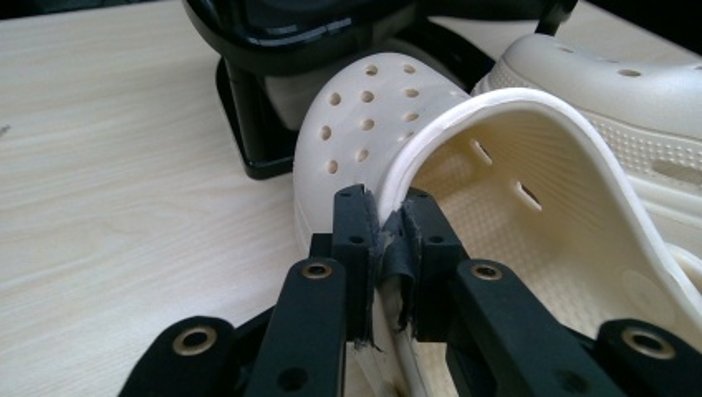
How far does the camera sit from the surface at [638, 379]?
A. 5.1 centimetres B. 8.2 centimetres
A. 5.1 centimetres
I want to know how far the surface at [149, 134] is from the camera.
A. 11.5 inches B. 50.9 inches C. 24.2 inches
A. 11.5 inches
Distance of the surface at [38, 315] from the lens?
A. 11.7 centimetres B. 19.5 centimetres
B. 19.5 centimetres
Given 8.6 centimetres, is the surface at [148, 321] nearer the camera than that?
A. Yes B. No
B. No
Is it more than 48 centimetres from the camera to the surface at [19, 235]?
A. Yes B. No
B. No
